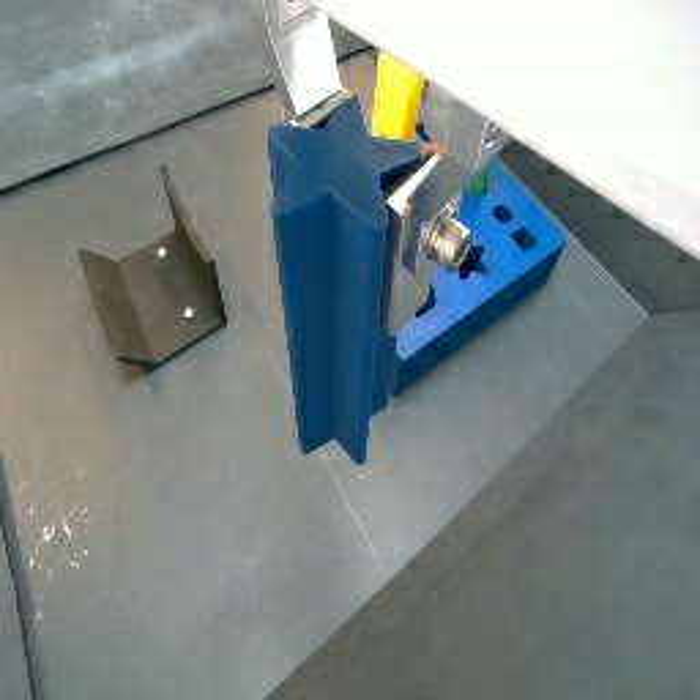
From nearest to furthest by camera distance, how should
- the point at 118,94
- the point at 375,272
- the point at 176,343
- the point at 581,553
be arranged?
the point at 375,272 → the point at 581,553 → the point at 176,343 → the point at 118,94

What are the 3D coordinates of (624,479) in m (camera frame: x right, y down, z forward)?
(0.209, 0.072, 0.312)

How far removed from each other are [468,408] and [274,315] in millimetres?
214

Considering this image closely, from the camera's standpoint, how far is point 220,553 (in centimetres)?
35.3

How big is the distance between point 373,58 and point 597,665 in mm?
672

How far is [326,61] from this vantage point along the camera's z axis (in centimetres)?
12.8

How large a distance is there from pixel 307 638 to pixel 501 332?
0.30 meters

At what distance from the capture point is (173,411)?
1.328 ft

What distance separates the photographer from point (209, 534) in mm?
359

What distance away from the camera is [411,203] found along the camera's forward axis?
109 millimetres

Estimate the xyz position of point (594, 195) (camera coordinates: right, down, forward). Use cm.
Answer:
(30.2, -13.9, 50.6)

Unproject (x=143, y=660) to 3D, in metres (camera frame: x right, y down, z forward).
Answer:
(-0.149, 0.175, 0.317)

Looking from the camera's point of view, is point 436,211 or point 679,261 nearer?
point 436,211

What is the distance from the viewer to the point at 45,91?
20.44 inches

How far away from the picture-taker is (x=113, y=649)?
0.32m

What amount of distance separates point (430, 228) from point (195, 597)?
12.45 inches

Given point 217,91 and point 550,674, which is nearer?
point 550,674

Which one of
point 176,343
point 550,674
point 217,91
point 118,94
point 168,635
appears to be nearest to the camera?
point 550,674

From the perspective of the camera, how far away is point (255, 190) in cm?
54.1

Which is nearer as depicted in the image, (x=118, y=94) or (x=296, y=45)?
(x=296, y=45)

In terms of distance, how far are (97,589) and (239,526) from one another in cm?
11.5

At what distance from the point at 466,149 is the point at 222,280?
0.41 metres

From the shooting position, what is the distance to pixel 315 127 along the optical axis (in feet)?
0.42
